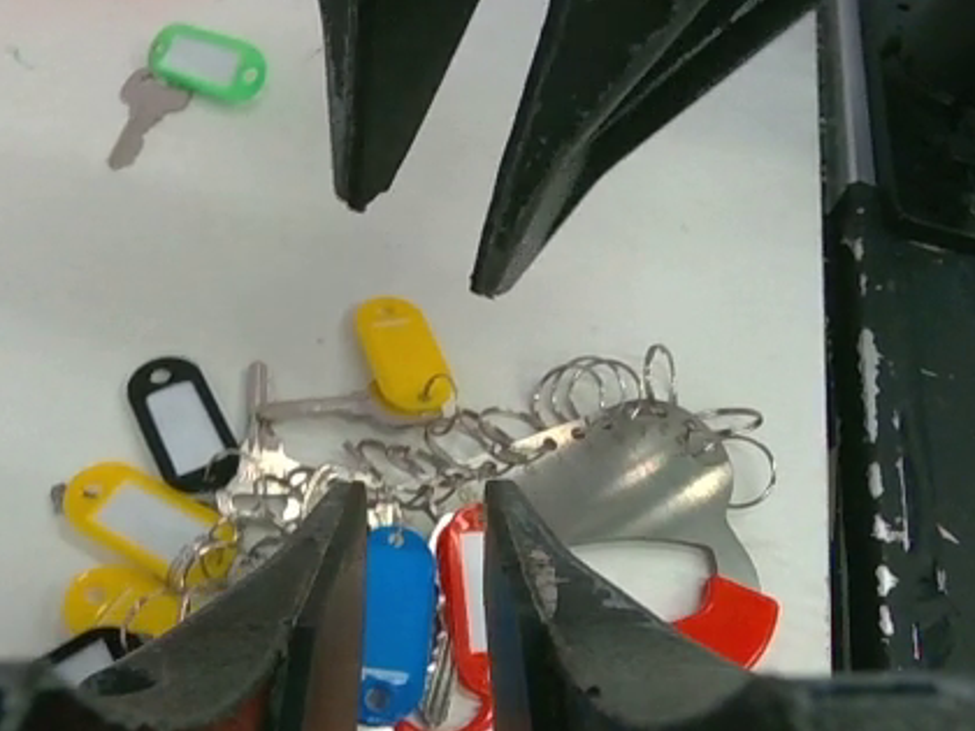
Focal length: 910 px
> Leave the leftmost of the two items and take the other. Which one gets taken, the blue-tagged key seen at (400,558) or the stamped key seen at (147,93)? Return JSON.
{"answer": "the blue-tagged key"}
> To stop the blue-tagged key seen at (400,558) from being pushed sideways into the stamped key seen at (147,93), which side of the blue-tagged key seen at (400,558) should a stopper go on, right or left, as the camera sees it? Return JSON.
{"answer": "left"}
